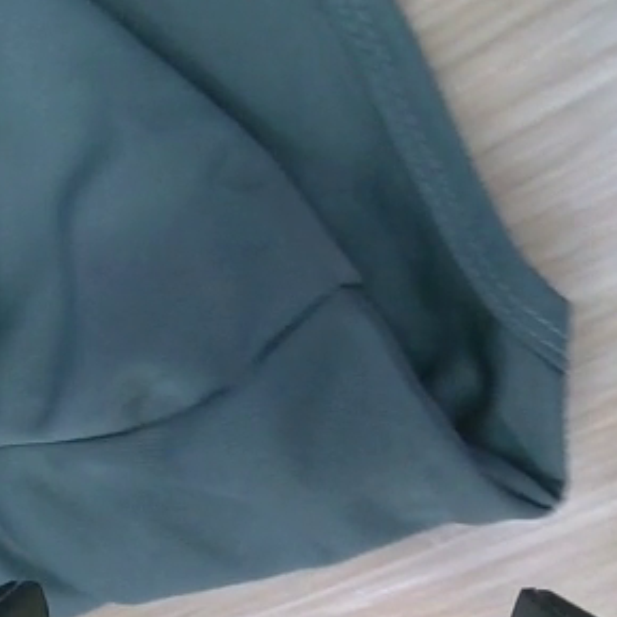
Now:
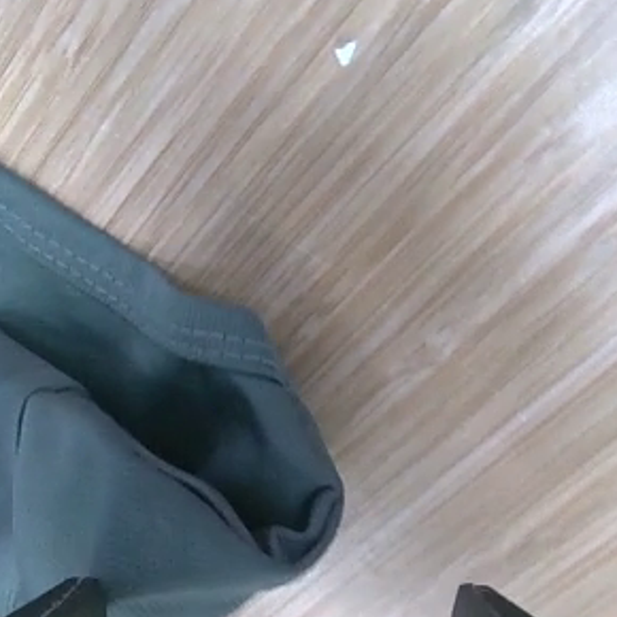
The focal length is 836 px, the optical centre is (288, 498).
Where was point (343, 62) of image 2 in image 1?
out of view
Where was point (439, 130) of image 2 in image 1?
out of view
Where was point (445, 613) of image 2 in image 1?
out of view
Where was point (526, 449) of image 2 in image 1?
out of view
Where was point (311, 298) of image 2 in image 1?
out of view
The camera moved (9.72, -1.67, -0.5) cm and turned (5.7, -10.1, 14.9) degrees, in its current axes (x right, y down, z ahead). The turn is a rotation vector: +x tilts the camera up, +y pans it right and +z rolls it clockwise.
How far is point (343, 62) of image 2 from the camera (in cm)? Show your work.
Same point in image 1: out of view, so can't triangulate
Depth: about 15.1 cm
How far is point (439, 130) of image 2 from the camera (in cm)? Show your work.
Same point in image 1: out of view, so can't triangulate
Depth: about 15.1 cm
